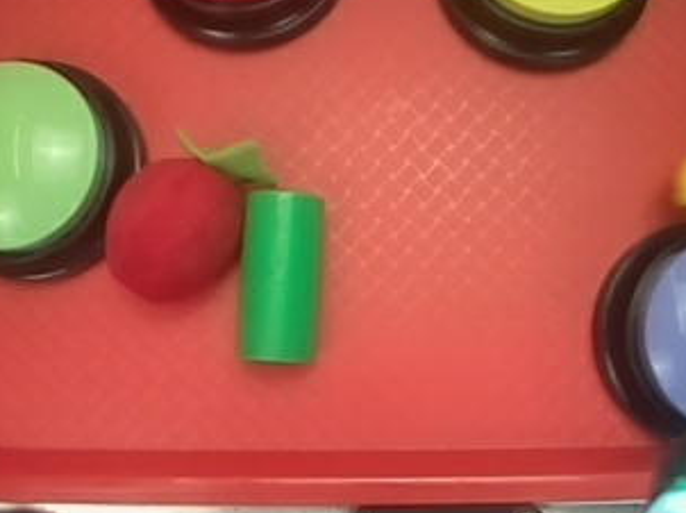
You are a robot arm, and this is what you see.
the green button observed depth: 269 mm
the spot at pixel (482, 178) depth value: 297 mm
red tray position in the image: (419, 411)
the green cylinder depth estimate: 267 mm
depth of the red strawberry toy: 256 mm
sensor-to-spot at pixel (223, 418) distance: 289 mm
